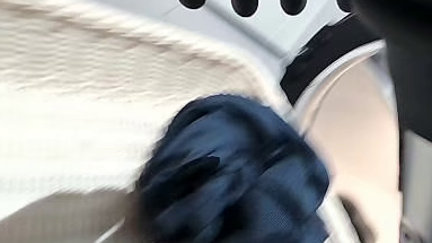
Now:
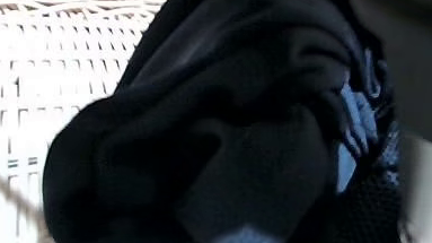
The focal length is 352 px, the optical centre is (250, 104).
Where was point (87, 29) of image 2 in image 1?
[97, 102]
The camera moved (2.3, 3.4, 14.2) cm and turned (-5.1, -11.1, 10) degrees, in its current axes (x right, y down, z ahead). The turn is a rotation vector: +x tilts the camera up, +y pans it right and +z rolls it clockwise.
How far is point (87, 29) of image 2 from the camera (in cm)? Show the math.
In image 1: (97, 102)
Lens distortion: small
Corrected for the turn = (97, 102) rotated by (5.1, 11.1, -10) degrees = (171, 91)
Disparity in x = 171 - 87 = 84 px
Pixels from centre = 171 - 250 = -79 px
Depth = (focal length * move right - pixels from centre * move ahead) / disparity = (352 * 2.3 - (-79) * 14.2) / 84 = (809.6 - (-1121.8)) / 84 = 1931.4 / 84 = 23.0 cm
